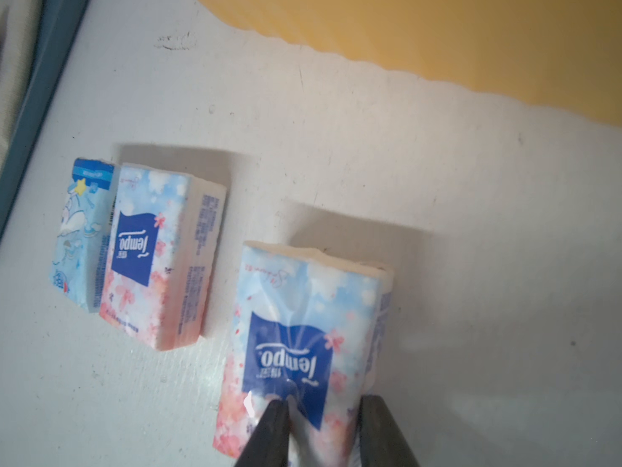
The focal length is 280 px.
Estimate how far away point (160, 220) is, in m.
0.12
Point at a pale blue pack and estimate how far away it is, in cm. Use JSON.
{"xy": [83, 238], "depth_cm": 14.7}
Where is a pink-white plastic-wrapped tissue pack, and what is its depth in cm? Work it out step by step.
Location: (167, 215)
Edge pixels: (143, 342), (174, 172)
Span in the image = √((174 - 143)² + (342 - 172)²) = 173 px
True span ≈ 7.1 cm
Distance from the camera = focal length · true span / span in the image = 280 · 7.1 / 173 = 11.5 cm
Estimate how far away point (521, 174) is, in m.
0.09
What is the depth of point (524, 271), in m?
0.09
